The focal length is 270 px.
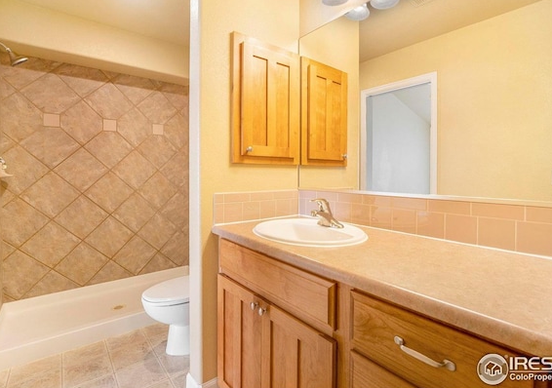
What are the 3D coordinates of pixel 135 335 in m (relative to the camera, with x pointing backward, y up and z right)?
(-1.95, -1.01, -1.00)

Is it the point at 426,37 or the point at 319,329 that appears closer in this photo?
the point at 319,329

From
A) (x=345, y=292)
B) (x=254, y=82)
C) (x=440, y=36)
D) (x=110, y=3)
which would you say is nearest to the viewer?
(x=345, y=292)

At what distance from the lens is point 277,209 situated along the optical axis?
155 cm

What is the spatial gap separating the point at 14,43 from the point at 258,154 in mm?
1920

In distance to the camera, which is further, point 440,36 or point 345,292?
point 440,36

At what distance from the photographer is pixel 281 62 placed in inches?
60.2

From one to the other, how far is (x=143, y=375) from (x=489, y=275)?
1765mm

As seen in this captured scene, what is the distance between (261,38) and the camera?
1.48 meters

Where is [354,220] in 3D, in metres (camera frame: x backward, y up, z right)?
(-1.34, -0.13, 0.39)

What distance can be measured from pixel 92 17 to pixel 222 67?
1.51 metres

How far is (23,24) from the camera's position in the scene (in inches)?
74.9

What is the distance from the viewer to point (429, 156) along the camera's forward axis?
3.62 ft

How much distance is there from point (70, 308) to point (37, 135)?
1.38 metres

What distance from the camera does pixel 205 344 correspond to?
1.35 metres

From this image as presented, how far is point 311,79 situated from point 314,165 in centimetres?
51

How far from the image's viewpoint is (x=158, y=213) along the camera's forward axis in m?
2.74

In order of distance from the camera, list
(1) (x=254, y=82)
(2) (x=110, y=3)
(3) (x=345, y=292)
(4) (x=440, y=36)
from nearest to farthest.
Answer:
(3) (x=345, y=292), (4) (x=440, y=36), (1) (x=254, y=82), (2) (x=110, y=3)

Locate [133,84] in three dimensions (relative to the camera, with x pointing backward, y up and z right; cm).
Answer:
(-255, 101, -132)

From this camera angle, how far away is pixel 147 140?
8.68 ft

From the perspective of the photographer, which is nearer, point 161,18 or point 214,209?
point 214,209

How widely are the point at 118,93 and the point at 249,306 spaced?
2.34 metres

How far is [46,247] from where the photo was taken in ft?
7.25
